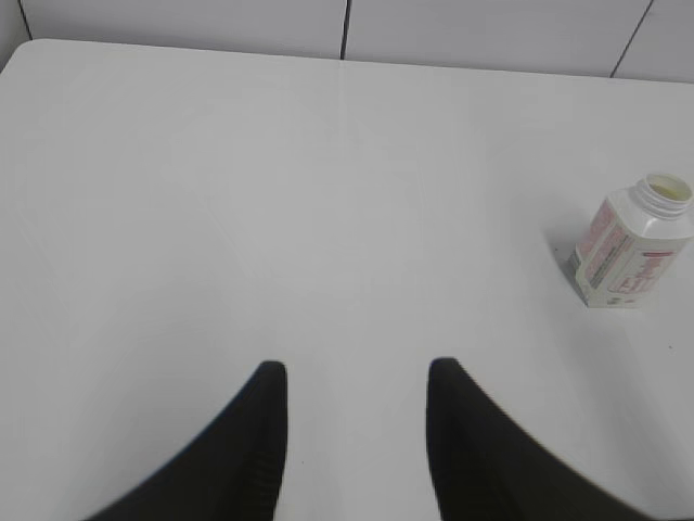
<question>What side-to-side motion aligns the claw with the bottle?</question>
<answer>20.7cm to the right</answer>
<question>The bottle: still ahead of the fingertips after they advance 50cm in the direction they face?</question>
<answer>No</answer>
